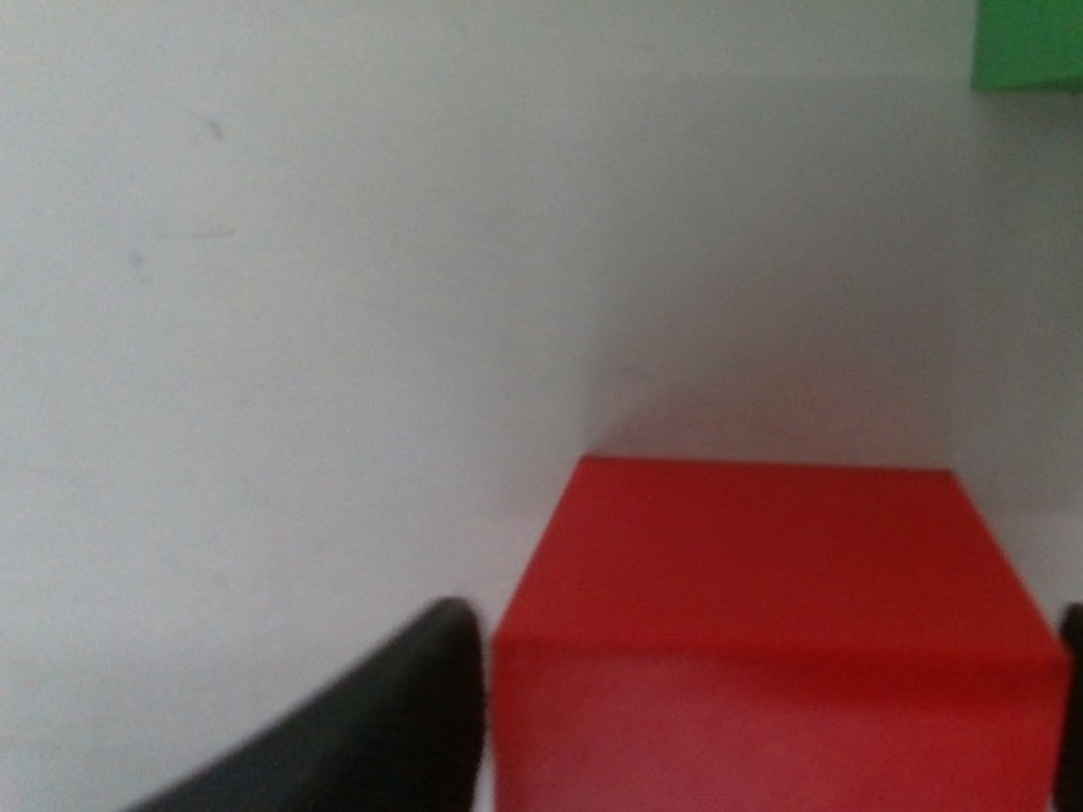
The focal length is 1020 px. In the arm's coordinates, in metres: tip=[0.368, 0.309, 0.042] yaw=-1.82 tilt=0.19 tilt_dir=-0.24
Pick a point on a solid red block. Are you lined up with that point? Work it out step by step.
Solid red block: pixel (779, 650)
Going straight down, the gripper lands at: (758, 686)
Error right in the image: about 0.000 m
Error up in the image: about 0.016 m
Image right, in the arm's axes = (cos(yaw), sin(yaw)) = (cos(-1.82), sin(-1.82)) = (-0.247, -0.969)
Image up, in the arm's axes = (-sin(yaw), cos(yaw)) = (0.969, -0.247)
Move = error right * image right + error up * image up = 0.000 * (-0.247, -0.969) + 0.016 * (0.969, -0.247) = (0.016, -0.004) m
Goal = tip + move = (0.368, 0.309) + (0.016, -0.004) = (0.384, 0.305) m
Length of the move = sqrt(0.016^2 + (-0.004)^2) = 0.016 m
Lined up (within 0.02 m)? 0.016 < 0.02, so yes
